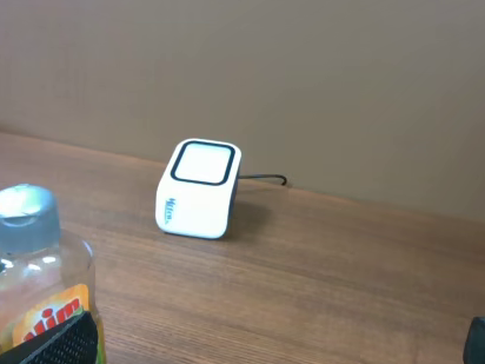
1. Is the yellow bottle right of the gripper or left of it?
Left, no doubt.
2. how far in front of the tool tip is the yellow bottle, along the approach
0.089m.
